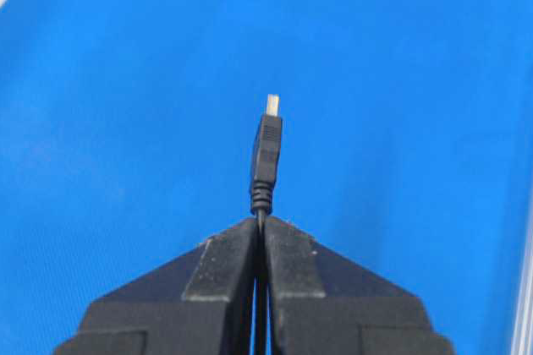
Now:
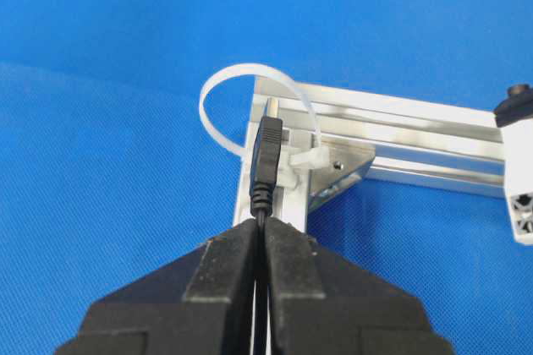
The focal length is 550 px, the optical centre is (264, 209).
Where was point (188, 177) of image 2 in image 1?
[497, 88]
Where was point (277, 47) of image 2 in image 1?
out of view
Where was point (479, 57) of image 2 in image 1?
out of view
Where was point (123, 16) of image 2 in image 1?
out of view
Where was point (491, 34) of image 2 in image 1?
out of view
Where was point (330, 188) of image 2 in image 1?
out of view
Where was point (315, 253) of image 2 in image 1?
on the gripper
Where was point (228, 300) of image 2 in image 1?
on the gripper
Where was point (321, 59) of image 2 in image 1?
out of view
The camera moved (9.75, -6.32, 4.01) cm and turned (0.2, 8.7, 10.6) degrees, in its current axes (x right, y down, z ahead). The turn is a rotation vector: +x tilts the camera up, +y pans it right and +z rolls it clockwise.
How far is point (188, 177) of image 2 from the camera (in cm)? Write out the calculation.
In image 1: (497, 88)
Lens distortion: small
Without the rotation = (497, 88) rotated by (-0.2, -8.7, -10.6) degrees = (380, 64)
Disparity in x = 380 - 188 = 192 px
Pixels from centre = 380 - 264 = 116 px
Depth = (focal length × move right - pixels from centre × move ahead) / disparity = (550 × 9.75 - 116 × 4.01) / 192 = (5362.5 - 465.16) / 192 = 4897.34 / 192 = 25.5 cm
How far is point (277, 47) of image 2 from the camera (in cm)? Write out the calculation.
In image 1: out of view, so can't triangulate
Depth ≈ 30.1 cm
